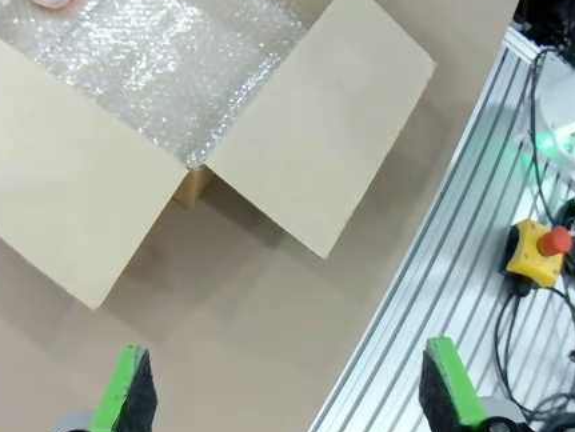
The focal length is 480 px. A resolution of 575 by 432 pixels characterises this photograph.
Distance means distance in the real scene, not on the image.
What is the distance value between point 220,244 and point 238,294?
4.8 cm

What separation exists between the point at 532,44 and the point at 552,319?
1.731ft

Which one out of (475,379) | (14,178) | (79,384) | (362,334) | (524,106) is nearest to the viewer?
(14,178)

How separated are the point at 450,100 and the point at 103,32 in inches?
15.88

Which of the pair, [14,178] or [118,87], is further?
[118,87]

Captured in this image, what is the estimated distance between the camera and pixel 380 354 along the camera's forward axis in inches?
23.41

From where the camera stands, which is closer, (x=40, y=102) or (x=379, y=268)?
(x=40, y=102)

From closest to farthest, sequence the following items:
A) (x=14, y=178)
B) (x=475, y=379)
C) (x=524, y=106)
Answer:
(x=14, y=178)
(x=475, y=379)
(x=524, y=106)

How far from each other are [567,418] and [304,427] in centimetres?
47.6

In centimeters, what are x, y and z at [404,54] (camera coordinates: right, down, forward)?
(11.4, -15.6, 44.1)

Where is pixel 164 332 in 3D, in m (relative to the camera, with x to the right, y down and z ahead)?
(-0.108, 0.103, 0.410)

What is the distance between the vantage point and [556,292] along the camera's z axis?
0.686 metres

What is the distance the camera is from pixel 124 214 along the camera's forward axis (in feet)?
1.125

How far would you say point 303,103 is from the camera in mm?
383

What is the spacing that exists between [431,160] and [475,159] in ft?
0.787

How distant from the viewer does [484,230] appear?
26.86 inches

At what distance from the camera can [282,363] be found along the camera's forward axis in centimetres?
42.6

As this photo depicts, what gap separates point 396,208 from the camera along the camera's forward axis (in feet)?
1.614

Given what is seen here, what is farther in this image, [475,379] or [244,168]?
[475,379]

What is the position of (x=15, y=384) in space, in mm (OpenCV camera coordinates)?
(-242, 150, 366)

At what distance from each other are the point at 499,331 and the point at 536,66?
0.503 meters

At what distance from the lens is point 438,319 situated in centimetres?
62.4

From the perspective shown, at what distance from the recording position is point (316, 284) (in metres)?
0.452
